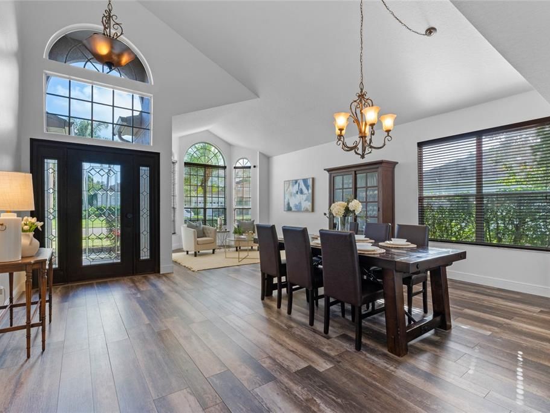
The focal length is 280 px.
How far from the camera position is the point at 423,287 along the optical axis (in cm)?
309

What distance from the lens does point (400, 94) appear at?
438 centimetres

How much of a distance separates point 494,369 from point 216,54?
5533 millimetres

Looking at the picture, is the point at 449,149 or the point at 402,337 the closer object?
the point at 402,337

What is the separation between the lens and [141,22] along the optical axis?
4.63 meters

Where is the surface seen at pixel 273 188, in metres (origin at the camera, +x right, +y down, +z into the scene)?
(-0.04, -0.54, 8.26)

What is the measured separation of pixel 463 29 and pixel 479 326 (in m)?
3.08

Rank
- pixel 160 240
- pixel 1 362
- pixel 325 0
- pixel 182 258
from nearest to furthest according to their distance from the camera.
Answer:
1. pixel 1 362
2. pixel 325 0
3. pixel 160 240
4. pixel 182 258

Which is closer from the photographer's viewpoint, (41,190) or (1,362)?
(1,362)

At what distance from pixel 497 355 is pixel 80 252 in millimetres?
5090

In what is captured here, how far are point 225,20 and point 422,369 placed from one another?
492 cm

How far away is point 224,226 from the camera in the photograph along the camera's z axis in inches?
333

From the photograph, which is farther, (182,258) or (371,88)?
(182,258)

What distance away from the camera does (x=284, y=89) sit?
5.24 metres

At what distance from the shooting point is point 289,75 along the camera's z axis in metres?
4.84

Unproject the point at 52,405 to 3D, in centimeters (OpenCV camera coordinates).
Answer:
(-127, 114, 159)

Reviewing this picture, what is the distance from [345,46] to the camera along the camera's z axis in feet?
12.7

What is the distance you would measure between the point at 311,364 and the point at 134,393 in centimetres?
117

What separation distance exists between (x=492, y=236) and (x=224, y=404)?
14.0ft

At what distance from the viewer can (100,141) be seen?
4.34 meters

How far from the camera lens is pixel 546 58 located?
224cm

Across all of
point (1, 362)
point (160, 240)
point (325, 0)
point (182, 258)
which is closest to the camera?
point (1, 362)

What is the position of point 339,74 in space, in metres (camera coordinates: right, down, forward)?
(0.99, -2.05, 4.40)
